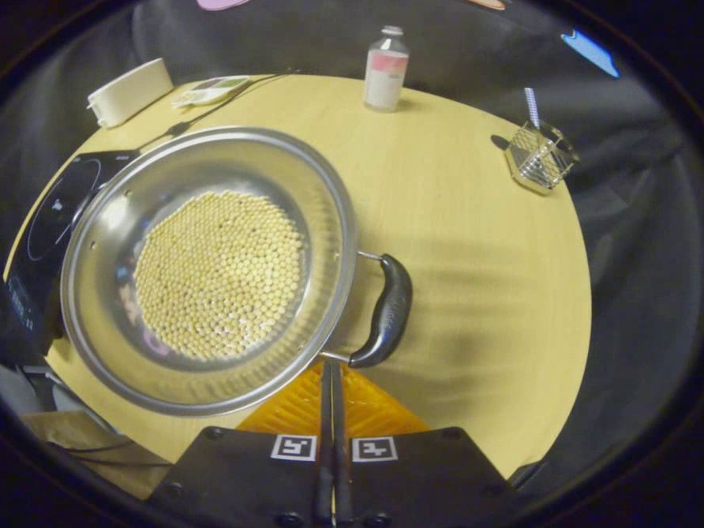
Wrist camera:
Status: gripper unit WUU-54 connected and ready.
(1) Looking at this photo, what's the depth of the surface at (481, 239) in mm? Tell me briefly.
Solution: About 257 mm from the camera.
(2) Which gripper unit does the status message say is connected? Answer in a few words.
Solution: WUU-54
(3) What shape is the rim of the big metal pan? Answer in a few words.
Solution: Round, like a circle
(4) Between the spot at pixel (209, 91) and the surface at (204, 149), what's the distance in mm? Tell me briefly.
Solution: The distance is about 386 mm.
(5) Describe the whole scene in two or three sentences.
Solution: A large metal pan holding many small, round, pale yellow beans or beads sits on a light wooden table, partly over a black cooktop. A bottle, a wire basket with a utensil in it and a whitish box-like object stand farther back on the table. Dark fabric surrounds the table, and a black gripper with square printed markers is at the bottom of the view.
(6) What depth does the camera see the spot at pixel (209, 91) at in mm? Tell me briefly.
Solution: It's 367 mm away.
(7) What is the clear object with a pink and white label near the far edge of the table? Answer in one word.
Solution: Bottle
